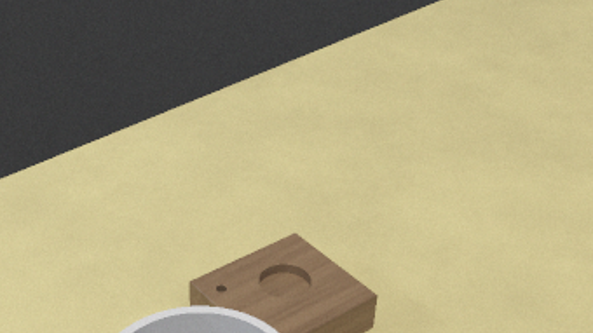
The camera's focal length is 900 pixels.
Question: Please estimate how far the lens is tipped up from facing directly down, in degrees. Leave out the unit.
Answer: 57

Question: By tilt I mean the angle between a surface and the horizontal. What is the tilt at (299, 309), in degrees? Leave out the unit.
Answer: 0

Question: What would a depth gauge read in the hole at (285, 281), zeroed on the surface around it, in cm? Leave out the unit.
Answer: 0.5

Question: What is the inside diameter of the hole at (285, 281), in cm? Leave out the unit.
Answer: 2.5

